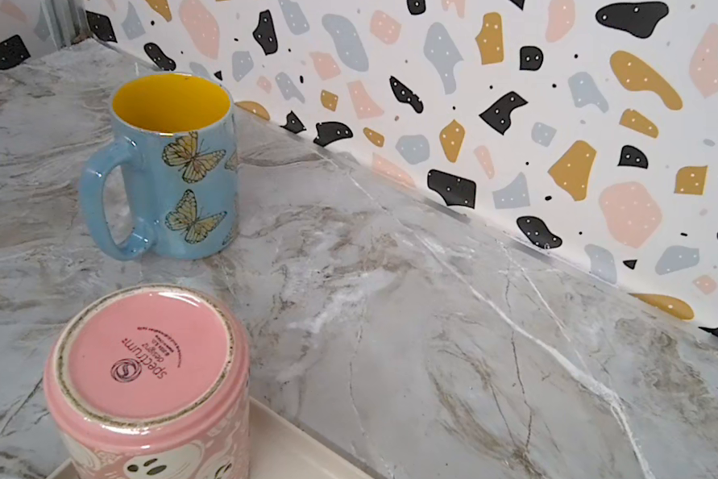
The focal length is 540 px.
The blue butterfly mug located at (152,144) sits 0.371 meters from the camera.
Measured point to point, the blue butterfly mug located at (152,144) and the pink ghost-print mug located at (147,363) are 0.182 meters apart.
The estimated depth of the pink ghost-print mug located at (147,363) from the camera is 0.248 meters.
